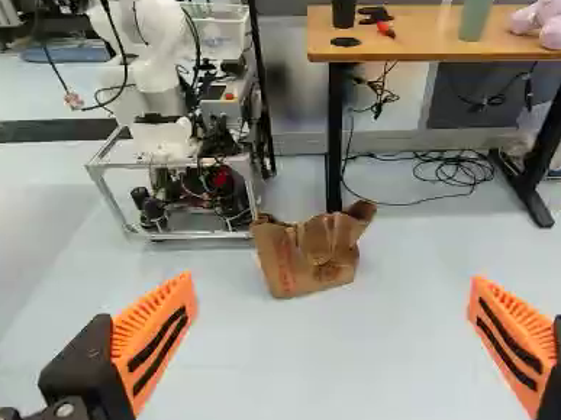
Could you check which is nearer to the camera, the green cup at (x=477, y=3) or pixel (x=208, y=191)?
green cup at (x=477, y=3)

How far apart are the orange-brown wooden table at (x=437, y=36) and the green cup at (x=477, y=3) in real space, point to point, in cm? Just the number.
13.6

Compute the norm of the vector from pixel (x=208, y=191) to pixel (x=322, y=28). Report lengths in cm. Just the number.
68.6

